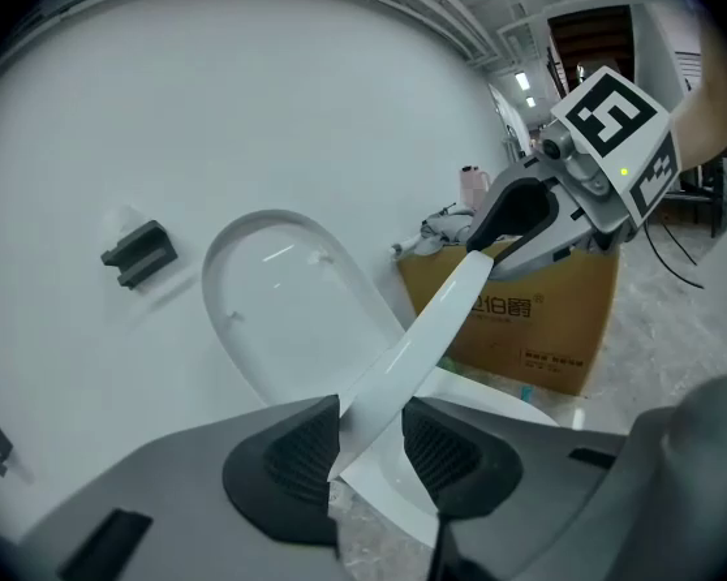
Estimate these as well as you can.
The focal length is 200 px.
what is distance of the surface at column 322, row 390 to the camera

17.6 in.

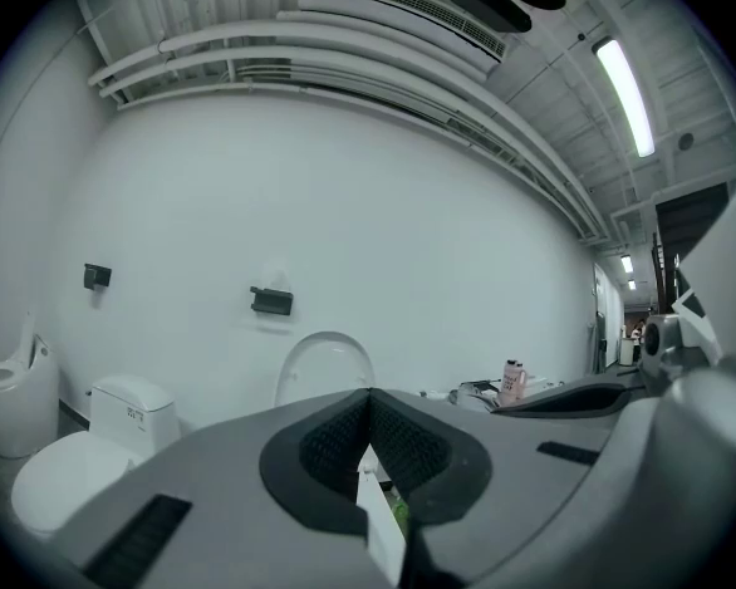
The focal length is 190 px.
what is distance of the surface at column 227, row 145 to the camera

31.3 in.

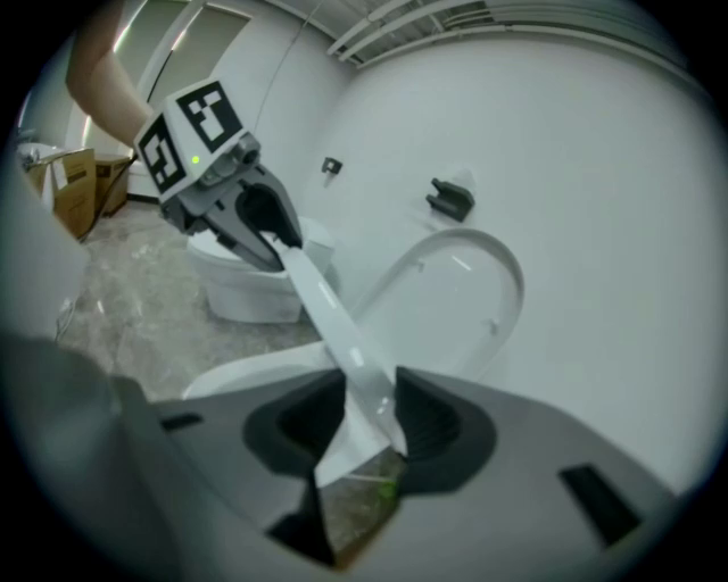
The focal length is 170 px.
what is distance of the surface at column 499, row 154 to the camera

18.6 in.

